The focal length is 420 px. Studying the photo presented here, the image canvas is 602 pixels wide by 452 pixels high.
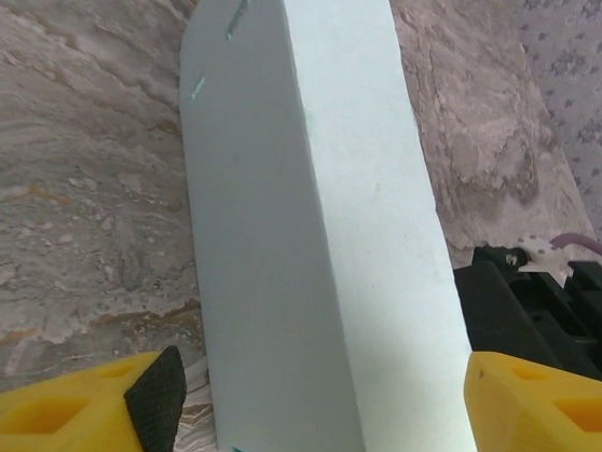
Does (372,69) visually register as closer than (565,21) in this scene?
Yes

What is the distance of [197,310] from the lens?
0.18 m

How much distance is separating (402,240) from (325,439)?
54 mm

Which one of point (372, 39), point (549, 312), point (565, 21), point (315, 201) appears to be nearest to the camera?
point (315, 201)

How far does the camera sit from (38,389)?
7.4cm

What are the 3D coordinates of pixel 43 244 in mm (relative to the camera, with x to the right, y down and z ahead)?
(-92, 7, 154)

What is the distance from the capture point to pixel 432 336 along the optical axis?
0.359ft

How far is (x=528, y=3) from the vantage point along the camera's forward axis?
2.158 ft

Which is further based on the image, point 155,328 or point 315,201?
point 155,328

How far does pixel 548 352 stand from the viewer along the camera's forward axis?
0.12 metres

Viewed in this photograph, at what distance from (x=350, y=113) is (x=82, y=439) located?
0.306 ft

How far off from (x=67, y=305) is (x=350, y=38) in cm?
13.2

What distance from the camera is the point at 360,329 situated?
10.1cm

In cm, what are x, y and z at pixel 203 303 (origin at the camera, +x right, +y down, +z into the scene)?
(-4.1, 3.3, 18.2)

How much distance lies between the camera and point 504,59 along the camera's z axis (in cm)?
53.5

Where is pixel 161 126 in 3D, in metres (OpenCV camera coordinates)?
(-0.064, -0.046, 0.196)

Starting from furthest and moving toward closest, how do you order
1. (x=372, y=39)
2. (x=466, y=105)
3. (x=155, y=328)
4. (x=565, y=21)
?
(x=565, y=21) → (x=466, y=105) → (x=155, y=328) → (x=372, y=39)

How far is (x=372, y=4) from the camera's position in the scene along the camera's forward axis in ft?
0.43

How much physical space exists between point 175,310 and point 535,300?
142 mm

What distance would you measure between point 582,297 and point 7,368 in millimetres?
189

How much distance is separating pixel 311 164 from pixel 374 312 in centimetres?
4.0

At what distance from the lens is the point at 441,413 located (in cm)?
10.5

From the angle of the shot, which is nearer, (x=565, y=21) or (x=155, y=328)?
(x=155, y=328)
